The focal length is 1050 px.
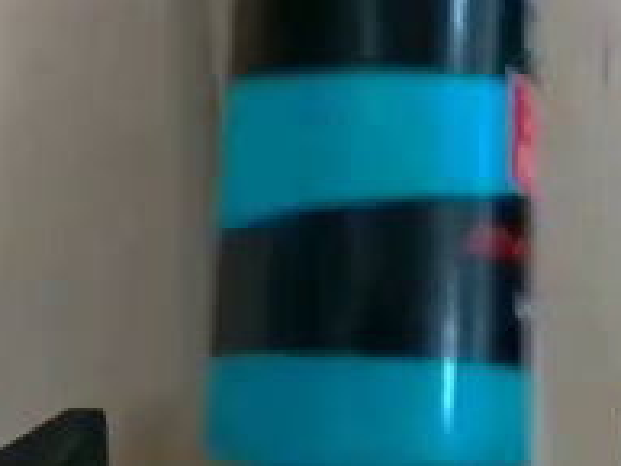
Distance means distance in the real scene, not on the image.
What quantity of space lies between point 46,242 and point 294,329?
0.05 meters

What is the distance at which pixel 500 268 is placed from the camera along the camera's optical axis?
0.327 ft

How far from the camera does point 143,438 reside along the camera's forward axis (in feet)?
0.42

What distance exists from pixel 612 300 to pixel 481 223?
4.2 cm

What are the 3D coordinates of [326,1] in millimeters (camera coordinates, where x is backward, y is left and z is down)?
(-101, -1, -22)

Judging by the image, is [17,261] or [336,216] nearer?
[336,216]

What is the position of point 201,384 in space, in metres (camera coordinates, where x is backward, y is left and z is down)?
(-0.129, 0.014, 0.019)

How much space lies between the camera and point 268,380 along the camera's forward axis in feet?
0.32

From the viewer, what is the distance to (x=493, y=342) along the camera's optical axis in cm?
9.8

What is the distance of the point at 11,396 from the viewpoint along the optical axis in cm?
12.7

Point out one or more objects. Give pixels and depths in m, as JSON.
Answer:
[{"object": "teal-and-black paint bottle", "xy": [374, 197], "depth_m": 0.096}]

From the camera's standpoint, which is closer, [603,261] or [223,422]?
[223,422]

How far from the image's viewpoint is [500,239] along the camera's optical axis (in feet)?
0.33

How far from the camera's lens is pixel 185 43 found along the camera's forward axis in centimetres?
13.5

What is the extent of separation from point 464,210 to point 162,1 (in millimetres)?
57

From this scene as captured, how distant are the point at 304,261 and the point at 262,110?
0.02 m

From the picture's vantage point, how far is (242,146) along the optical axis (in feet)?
0.34
